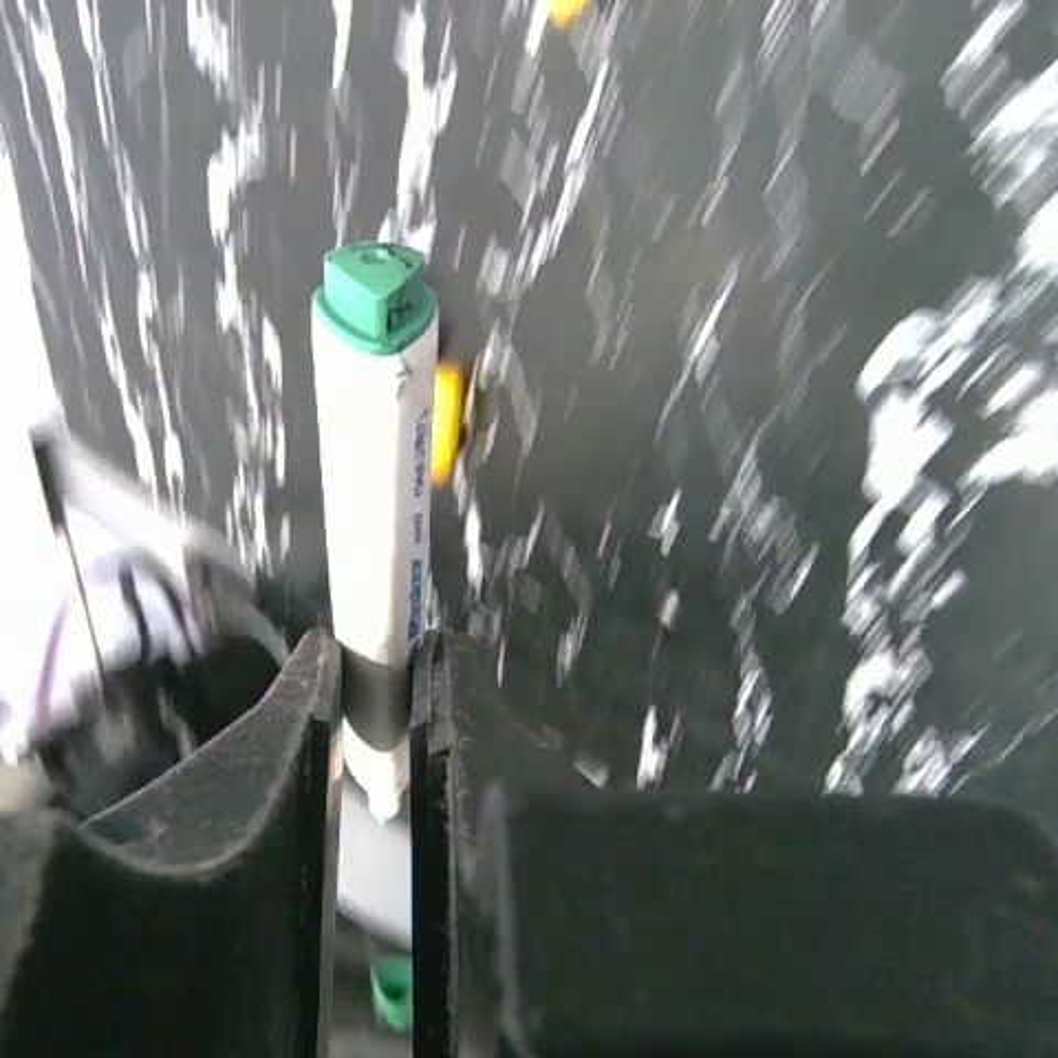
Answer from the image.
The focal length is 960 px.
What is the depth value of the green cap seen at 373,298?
Somewhere near 9.5 centimeters.
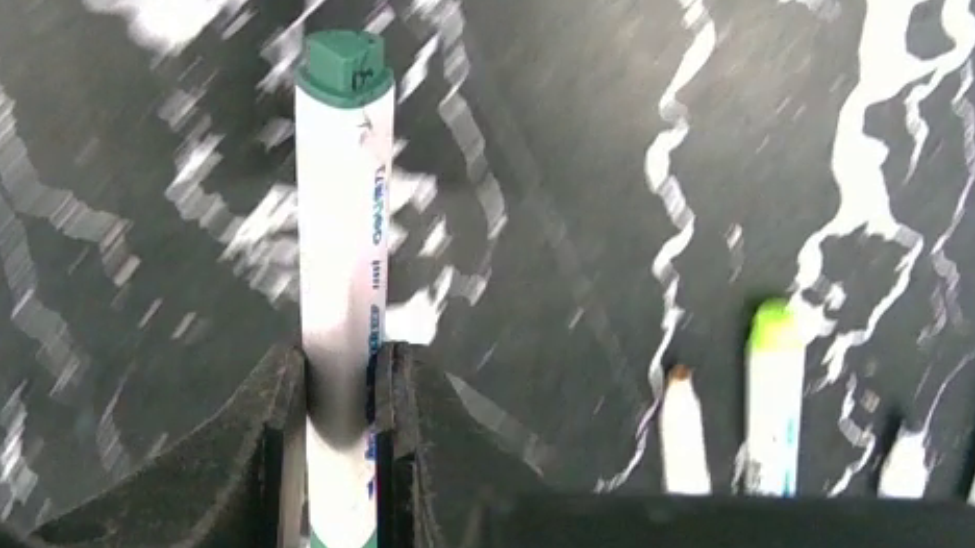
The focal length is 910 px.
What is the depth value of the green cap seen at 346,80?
Somewhere near 11.4 centimeters.
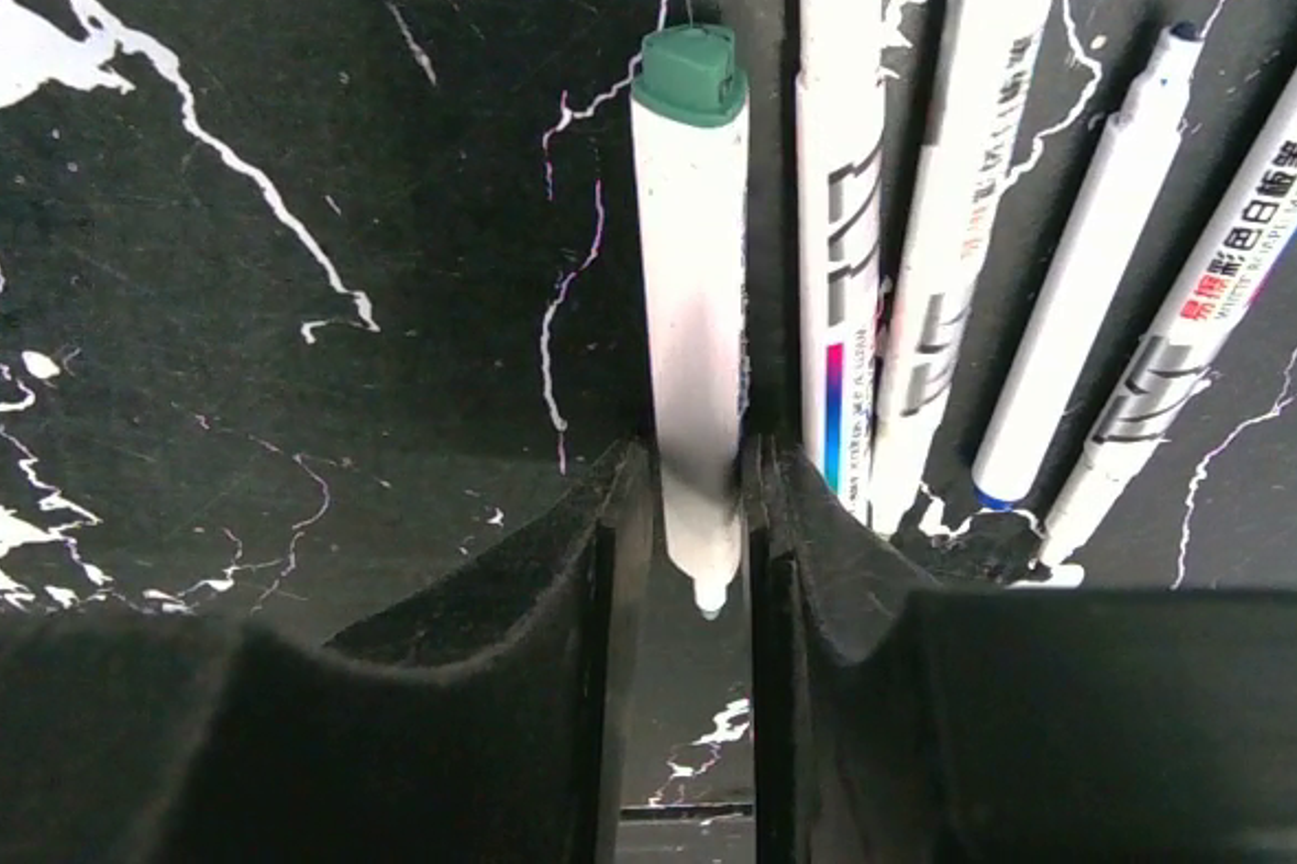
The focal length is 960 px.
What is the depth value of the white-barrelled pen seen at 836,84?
Somewhere near 10.6 centimeters.
